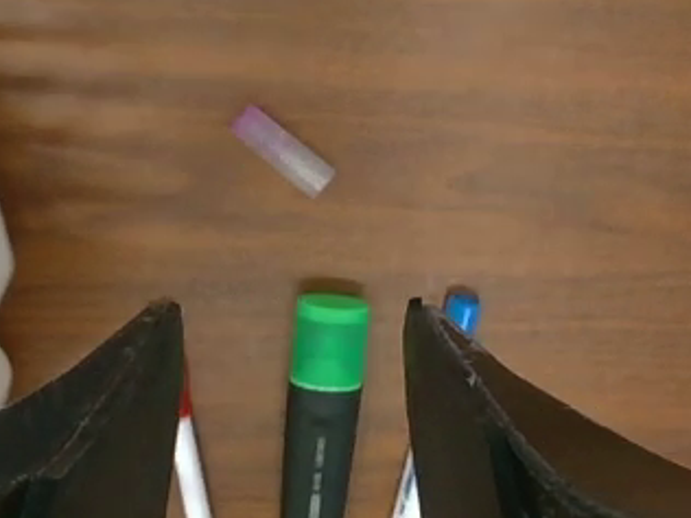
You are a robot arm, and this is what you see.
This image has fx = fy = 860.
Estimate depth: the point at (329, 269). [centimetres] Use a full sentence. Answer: Looking through the camera, the point at (329, 269) is about 32.0 centimetres away.
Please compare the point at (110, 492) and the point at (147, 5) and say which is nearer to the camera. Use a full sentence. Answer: Of the point at (110, 492) and the point at (147, 5), the camera is closer to the point at (110, 492).
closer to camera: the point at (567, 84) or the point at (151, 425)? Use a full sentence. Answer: When the point at (567, 84) and the point at (151, 425) are compared by distance to the camera, the closer is the point at (151, 425).
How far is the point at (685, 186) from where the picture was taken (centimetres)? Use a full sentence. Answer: The point at (685, 186) sits 31.7 centimetres from the camera.
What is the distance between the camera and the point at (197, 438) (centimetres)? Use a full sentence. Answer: The point at (197, 438) has a depth from the camera of 34.0 centimetres.
